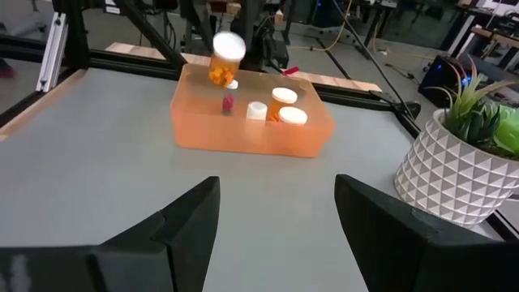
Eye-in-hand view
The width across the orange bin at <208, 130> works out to 9.6 inches.
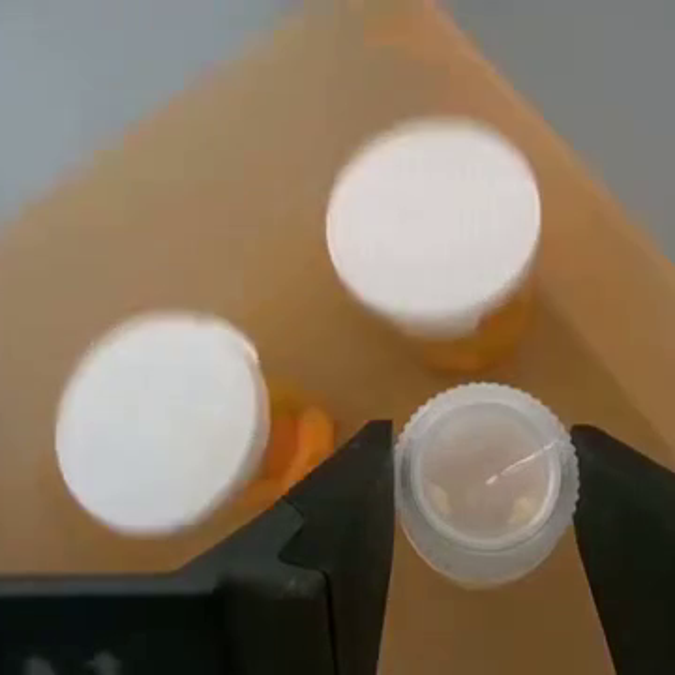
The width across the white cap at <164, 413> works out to 1.9 inches.
